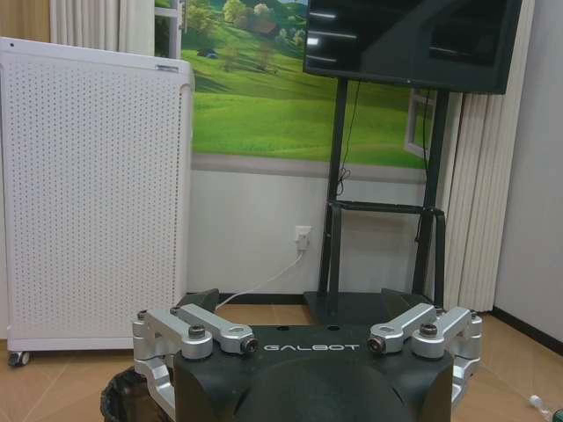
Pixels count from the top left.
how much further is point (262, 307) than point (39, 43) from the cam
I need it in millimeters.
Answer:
785
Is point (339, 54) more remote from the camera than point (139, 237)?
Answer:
Yep
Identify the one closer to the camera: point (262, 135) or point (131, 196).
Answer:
point (131, 196)
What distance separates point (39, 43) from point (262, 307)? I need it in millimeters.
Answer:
1412
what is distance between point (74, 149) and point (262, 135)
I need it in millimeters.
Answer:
857
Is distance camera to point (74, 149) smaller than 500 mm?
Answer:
Nope
